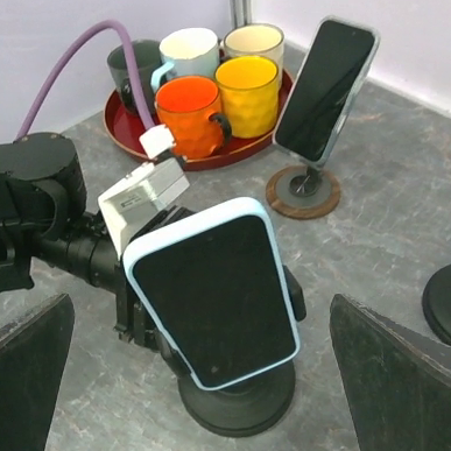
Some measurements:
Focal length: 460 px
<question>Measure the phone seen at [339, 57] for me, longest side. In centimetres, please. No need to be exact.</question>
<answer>14 cm, roughly.</answer>
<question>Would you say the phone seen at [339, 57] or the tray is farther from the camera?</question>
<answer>That would be the tray.</answer>
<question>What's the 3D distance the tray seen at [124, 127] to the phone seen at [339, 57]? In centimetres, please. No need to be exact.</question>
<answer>approx 36 cm</answer>
